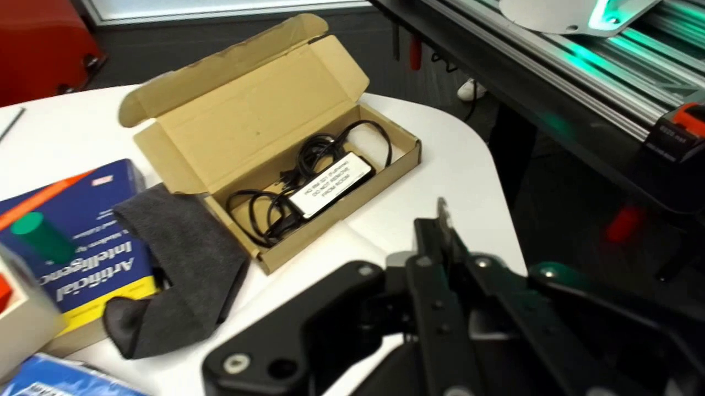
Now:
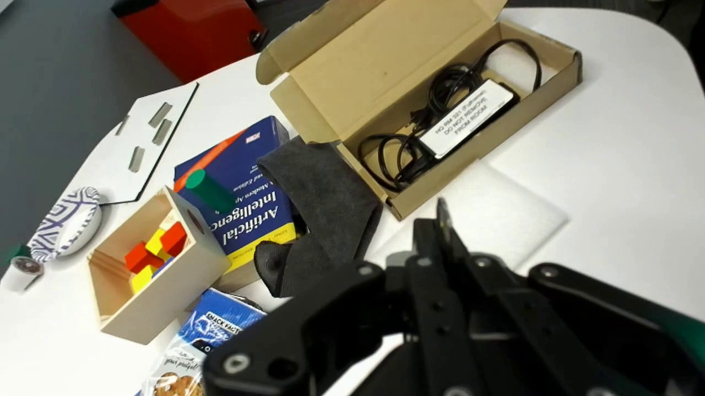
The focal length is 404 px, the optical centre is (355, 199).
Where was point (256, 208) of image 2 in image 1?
[105, 260]
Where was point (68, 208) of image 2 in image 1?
out of view
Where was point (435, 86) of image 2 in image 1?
[304, 151]
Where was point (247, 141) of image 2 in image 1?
[93, 183]
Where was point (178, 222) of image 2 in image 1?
[3, 274]
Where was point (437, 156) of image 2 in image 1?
[305, 215]
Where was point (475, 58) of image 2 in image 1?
[338, 131]
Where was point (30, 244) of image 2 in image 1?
out of view
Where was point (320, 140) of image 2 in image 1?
[188, 191]
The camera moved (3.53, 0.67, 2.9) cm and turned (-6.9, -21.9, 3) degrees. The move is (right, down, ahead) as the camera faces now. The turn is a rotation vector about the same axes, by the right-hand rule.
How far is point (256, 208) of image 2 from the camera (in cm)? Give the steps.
Match in image 1: (105, 260)
Lens distortion: small
Corrected for the turn = (105, 260) rotated by (6.9, 21.9, -3) degrees = (288, 213)
Disparity in x = 288 - 256 = 32 px
Pixels from centre = 288 - 355 = -67 px
Depth = (focal length × move right - pixels from centre × move ahead) / disparity = (404 × 3.53 - (-67) × 2.9) / 32 = (1426.12 - (-194.3)) / 32 = 1620.42 / 32 = 50.6 cm
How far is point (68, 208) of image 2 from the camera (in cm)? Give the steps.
Match in image 1: out of view, so can't triangulate
Estimated depth ≈ 76.3 cm
